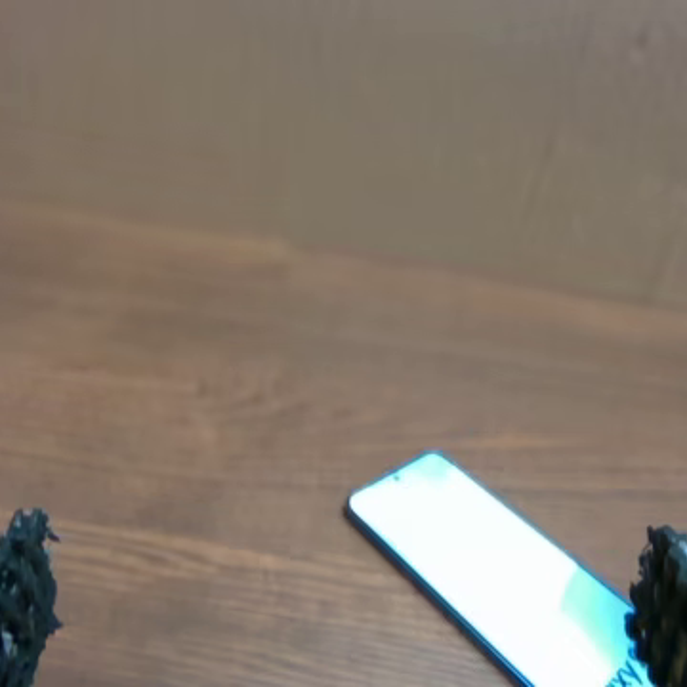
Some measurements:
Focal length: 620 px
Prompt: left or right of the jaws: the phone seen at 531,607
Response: Right, that's it.

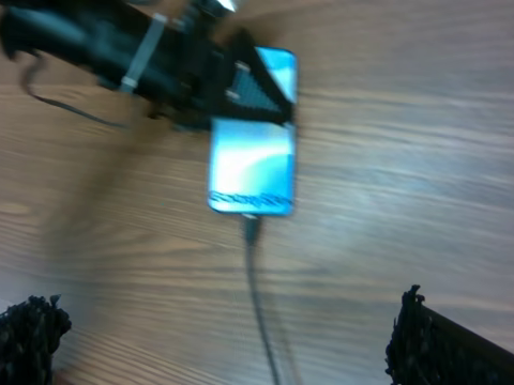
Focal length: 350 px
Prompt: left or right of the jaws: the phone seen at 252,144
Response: Right, that's it.

